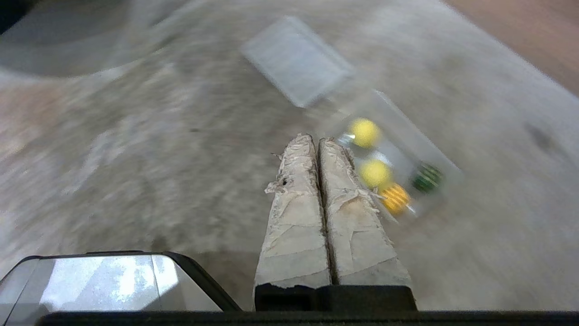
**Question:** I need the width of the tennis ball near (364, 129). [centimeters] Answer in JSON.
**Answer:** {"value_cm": 7.0}

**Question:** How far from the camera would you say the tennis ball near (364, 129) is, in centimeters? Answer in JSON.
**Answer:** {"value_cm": 66.6}

